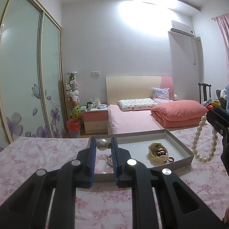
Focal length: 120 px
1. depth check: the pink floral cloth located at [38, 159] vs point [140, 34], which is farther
Looks like point [140, 34].
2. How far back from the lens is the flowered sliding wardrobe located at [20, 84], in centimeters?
It's about 85.1 cm away.
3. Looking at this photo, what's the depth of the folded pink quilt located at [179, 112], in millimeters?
Approximately 1164 mm.
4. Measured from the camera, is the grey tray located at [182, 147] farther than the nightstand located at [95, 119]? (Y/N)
N
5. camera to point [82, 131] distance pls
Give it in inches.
The camera is 84.0 in from point [82, 131].
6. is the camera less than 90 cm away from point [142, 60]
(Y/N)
N
